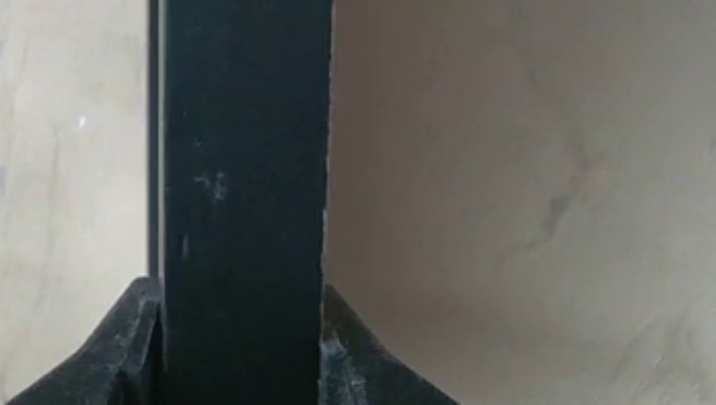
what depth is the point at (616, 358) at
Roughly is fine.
34 cm
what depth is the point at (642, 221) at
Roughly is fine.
33 cm
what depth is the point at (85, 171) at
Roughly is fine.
47 cm
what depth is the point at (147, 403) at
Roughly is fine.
10 cm
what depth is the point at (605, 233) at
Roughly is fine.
34 cm
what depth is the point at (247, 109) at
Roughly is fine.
10 cm
